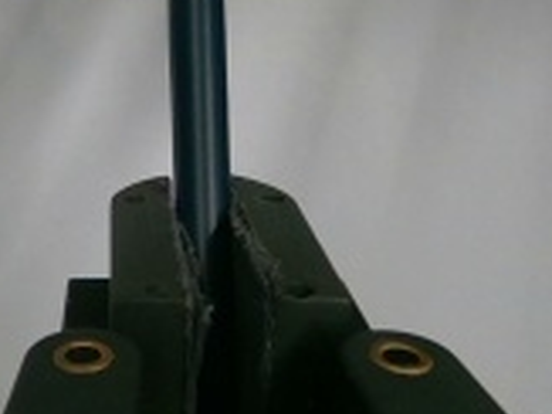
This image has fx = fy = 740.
> Camera distance of the dark blue brush at (194, 42)?
8.8 cm
> For this image, determine the depth of pixel (76, 174).
21.6 cm
> does the camera sit more than 10 cm from pixel (367, 269)
Answer yes or no.
yes
> Camera-wise, pixel (133, 296) or pixel (231, 103), which is closer?
pixel (133, 296)
